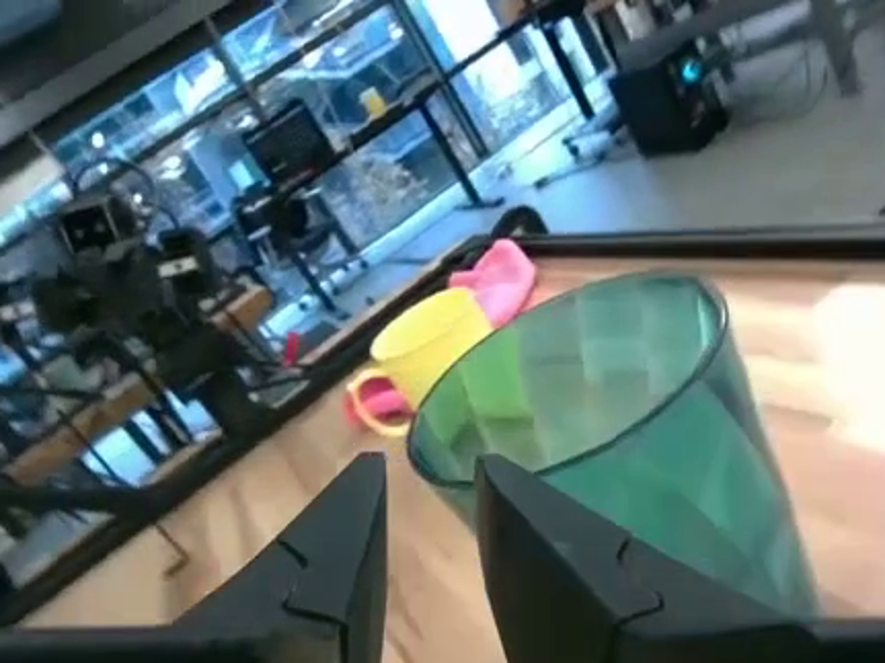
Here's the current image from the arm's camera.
[request] With x increasing rightward, is the step dx from the image centre to the teal tumbler located at x=598, y=393 positive?
[reply] Yes.
[request] Scanning the image from left to right, is the small yellow mug located at x=438, y=329 passed before the teal tumbler located at x=598, y=393?
[reply] Yes.
[request] For a time-of-flight sensor at the lens, would the teal tumbler located at x=598, y=393 or the small yellow mug located at x=438, y=329 return its echo later? Answer the small yellow mug located at x=438, y=329 or the teal tumbler located at x=598, y=393.
[reply] The small yellow mug.
